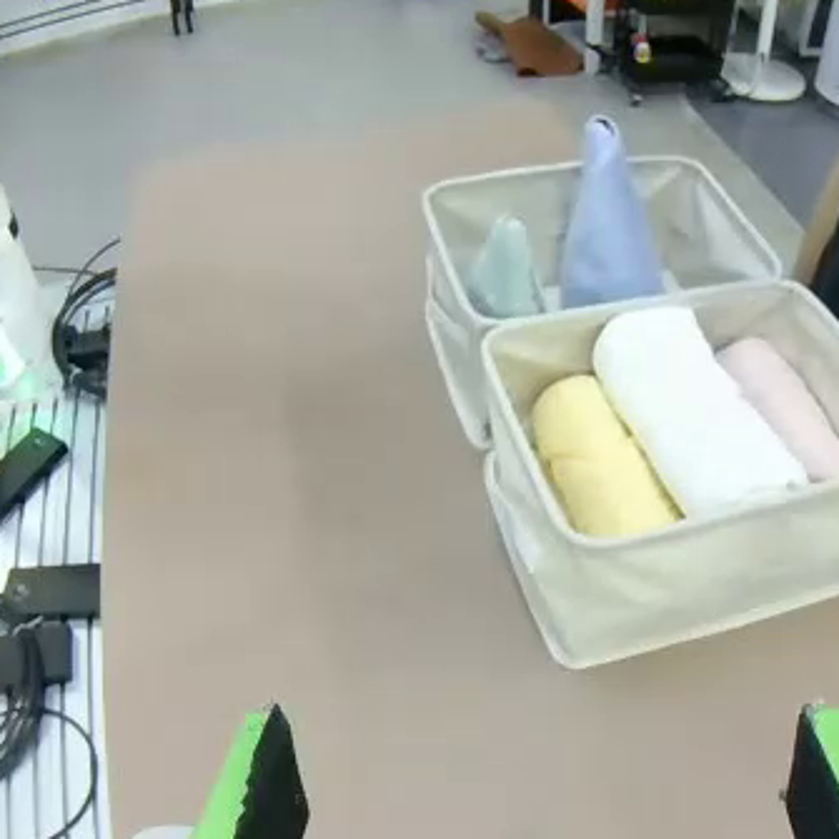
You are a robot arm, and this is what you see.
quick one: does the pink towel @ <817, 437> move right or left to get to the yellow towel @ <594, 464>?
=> left
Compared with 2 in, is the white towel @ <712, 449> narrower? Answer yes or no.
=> no
